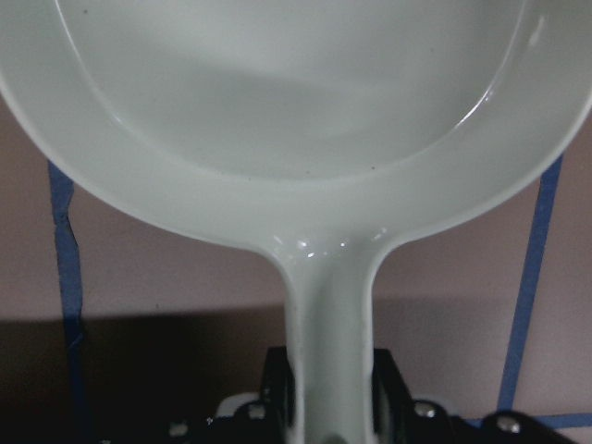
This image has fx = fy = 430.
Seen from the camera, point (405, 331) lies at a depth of 237 mm.
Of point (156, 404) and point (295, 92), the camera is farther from point (156, 404).
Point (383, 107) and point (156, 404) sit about 193 mm from each other.
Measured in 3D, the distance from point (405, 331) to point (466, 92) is 128 mm.
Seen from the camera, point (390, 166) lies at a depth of 203 mm.
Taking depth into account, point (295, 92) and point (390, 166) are 57 mm apart.
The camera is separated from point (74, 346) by 217 mm.
